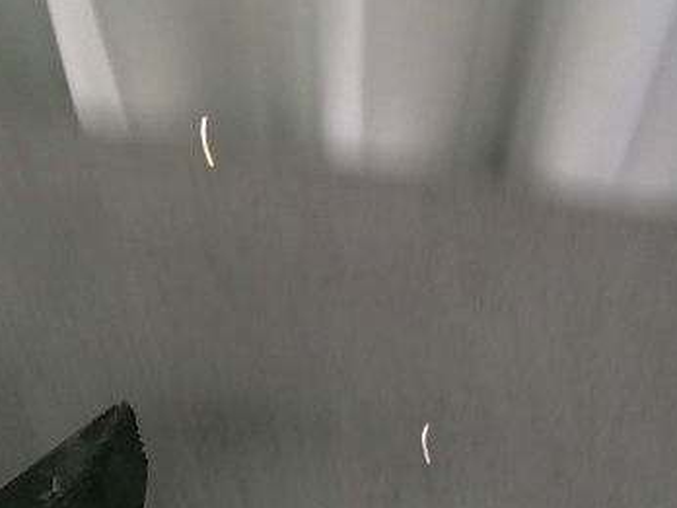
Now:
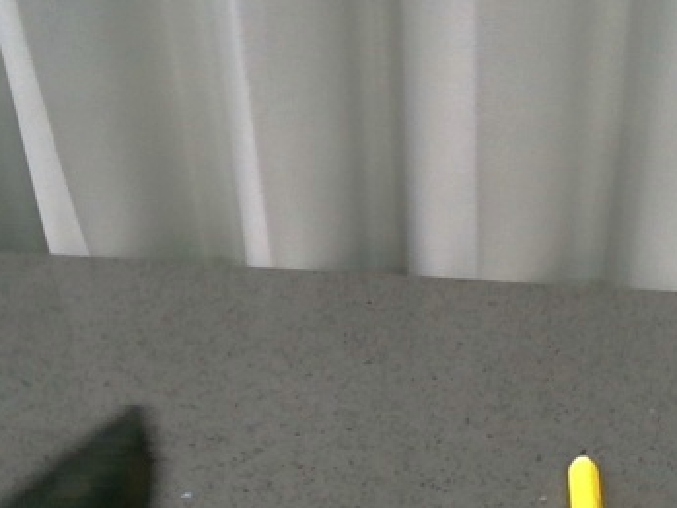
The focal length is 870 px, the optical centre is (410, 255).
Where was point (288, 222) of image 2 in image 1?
[384, 104]
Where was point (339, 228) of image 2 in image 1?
[444, 108]
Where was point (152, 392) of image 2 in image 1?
[235, 338]
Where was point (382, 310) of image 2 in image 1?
[501, 229]
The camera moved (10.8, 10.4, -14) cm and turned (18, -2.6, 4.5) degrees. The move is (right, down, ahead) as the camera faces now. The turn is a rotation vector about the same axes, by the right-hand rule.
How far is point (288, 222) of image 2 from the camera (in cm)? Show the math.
Same point in image 1: (384, 104)
Lens distortion: small
Without the rotation = (384, 104) rotated by (-18, 2.6, -4.5) degrees = (423, 380)
Shift in y = 380 - 222 = 158 px
Pixels from centre = 380 - 255 = 125 px
Depth = (focal length * move down - pixels from centre * move ahead) / shift = (870 * 10.4 - 125 * (-14)) / 158 = (9048 - (-1750)) / 158 = 10798 / 158 = 68.3 cm
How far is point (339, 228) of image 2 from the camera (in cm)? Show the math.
Same point in image 1: (444, 108)
Lens distortion: small
Without the rotation = (444, 108) rotated by (-18, 2.6, -4.5) degrees = (483, 380)
Shift in y = 380 - 228 = 152 px
Pixels from centre = 380 - 255 = 125 px
Depth = (focal length * move down - pixels from centre * move ahead) / shift = (870 * 10.4 - 125 * (-14)) / 152 = (9048 - (-1750)) / 152 = 10798 / 152 = 71.0 cm
